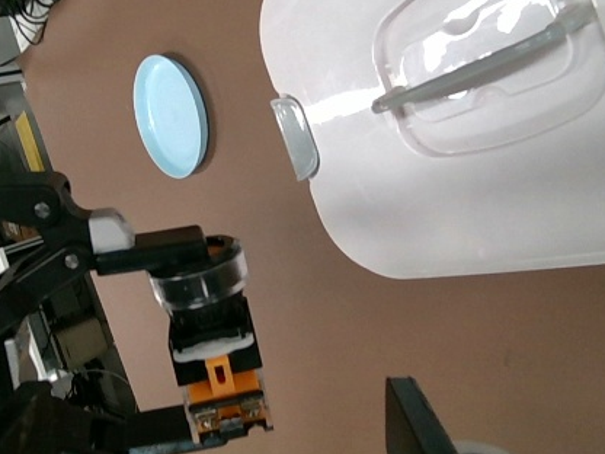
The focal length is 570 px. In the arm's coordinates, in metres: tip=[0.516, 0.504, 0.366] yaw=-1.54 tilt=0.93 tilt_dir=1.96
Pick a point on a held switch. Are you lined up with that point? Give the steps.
Held switch: at (218, 355)
Where the gripper would land if it went straight down: (557, 193)
Offset right in the image ≈ -0.046 m
Offset up in the image ≈ -0.035 m
Image right, in the arm's axes = (cos(yaw), sin(yaw)) = (cos(-1.54), sin(-1.54)) = (0.031, -1.000)
Image up, in the arm's axes = (-sin(yaw), cos(yaw)) = (1.000, 0.031)
Move = offset right · image right + offset up · image up = -0.046 · (0.031, -1.000) + (-0.035) · (1.000, 0.031) = (-0.036, 0.045) m
New position = tip + move = (0.516, 0.504) + (-0.036, 0.045) = (0.480, 0.549) m
Length of the move = √((-0.036)² + 0.045²) = 0.058 m
Lined up (within 0.02 m)? 0.058 ≥ 0.02, so no
